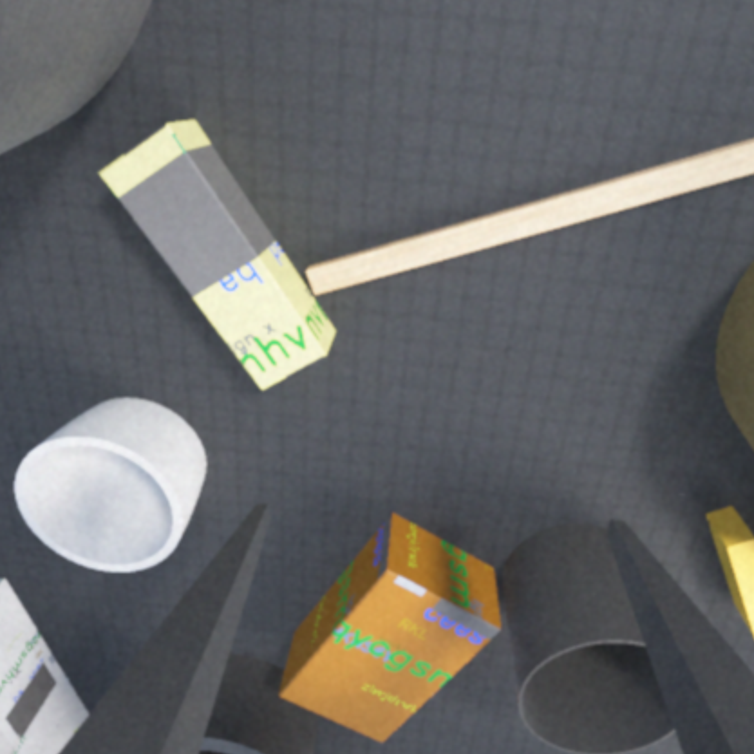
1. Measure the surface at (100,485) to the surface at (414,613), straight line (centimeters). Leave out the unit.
15.7
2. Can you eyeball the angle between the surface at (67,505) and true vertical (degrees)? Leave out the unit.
5
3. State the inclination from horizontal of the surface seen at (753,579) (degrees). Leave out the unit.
0
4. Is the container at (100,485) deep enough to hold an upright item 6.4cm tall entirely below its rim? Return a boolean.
false
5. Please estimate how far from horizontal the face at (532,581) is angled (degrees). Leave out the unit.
89
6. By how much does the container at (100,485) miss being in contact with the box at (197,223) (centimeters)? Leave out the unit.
5.0
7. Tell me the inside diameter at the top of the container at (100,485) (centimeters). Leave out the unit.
6.0
